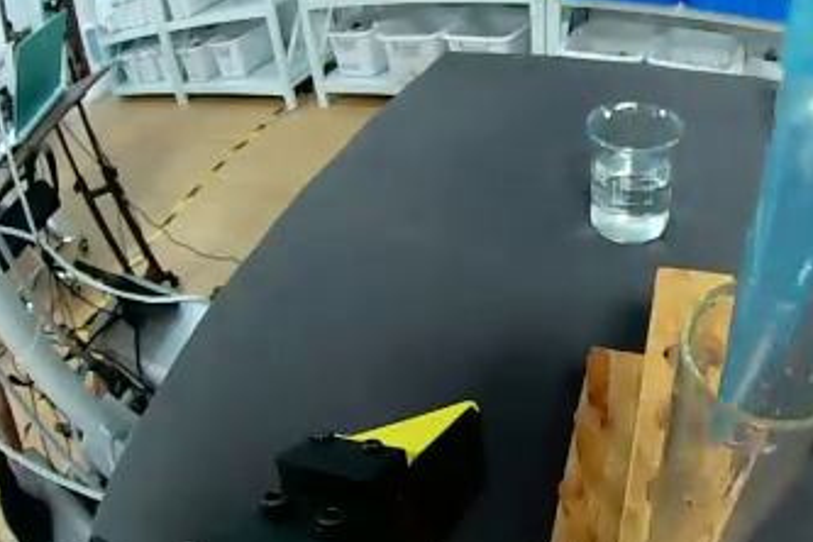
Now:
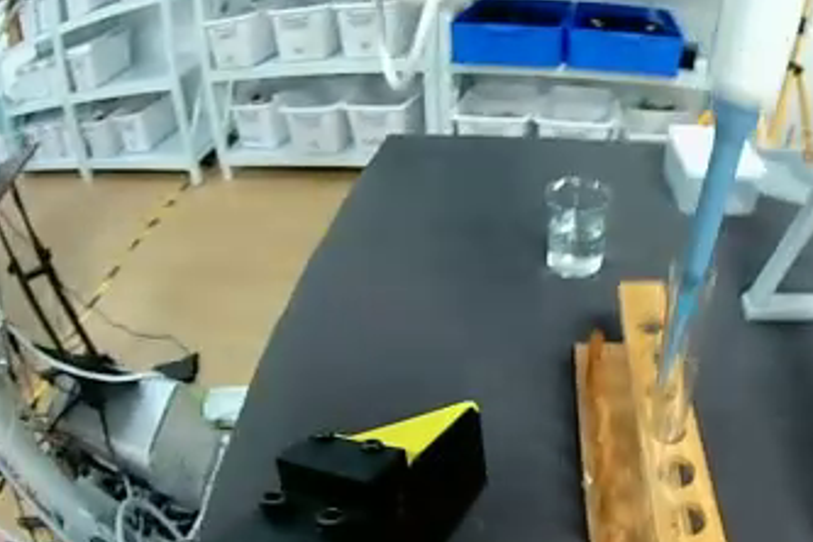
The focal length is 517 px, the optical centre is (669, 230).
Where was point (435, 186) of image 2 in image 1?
[479, 111]
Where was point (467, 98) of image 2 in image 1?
[577, 34]
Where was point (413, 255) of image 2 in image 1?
[423, 193]
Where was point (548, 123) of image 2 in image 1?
[661, 64]
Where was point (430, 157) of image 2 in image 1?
[480, 78]
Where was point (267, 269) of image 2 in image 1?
hidden
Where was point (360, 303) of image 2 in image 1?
[339, 251]
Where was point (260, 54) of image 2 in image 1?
out of view
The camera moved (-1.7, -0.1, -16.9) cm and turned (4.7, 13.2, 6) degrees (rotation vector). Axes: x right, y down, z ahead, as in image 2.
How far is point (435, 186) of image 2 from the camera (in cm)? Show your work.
Match in image 1: (479, 111)
Lens distortion: too large to triangulate
Depth ≈ 62.9 cm
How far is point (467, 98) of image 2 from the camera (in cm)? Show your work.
Match in image 1: (577, 34)
Lens distortion: too large to triangulate
Depth ≈ 194.6 cm
